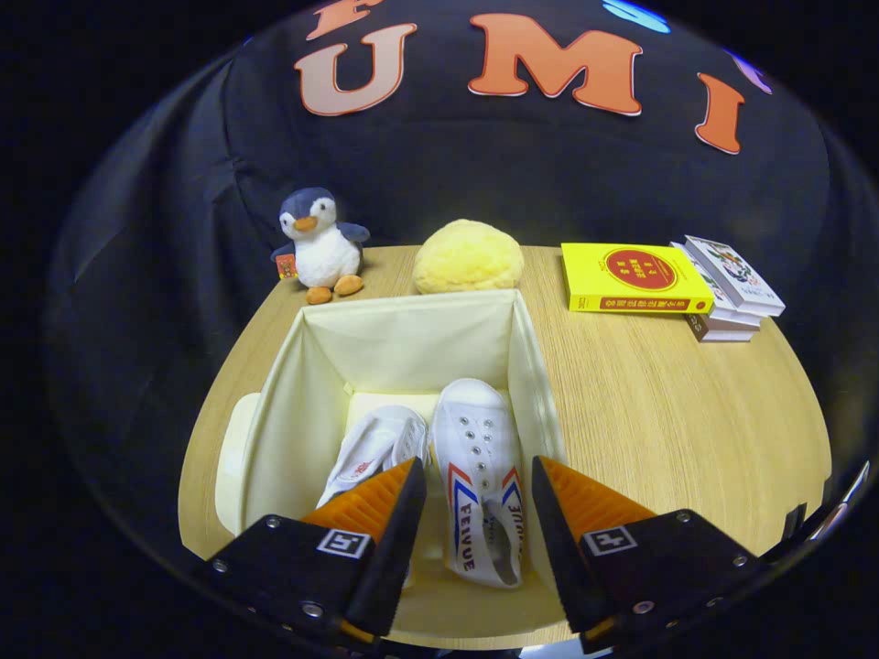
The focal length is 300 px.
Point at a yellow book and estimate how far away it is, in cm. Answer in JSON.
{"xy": [632, 277], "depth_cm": 44.0}
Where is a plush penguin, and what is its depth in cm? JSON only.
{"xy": [320, 243], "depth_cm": 43.0}
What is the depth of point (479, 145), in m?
0.494
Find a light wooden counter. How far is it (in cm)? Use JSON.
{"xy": [668, 412], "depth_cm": 32.1}
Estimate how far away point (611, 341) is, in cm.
40.9
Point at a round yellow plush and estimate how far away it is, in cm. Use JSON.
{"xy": [468, 257], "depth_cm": 38.8}
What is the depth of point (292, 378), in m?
0.212
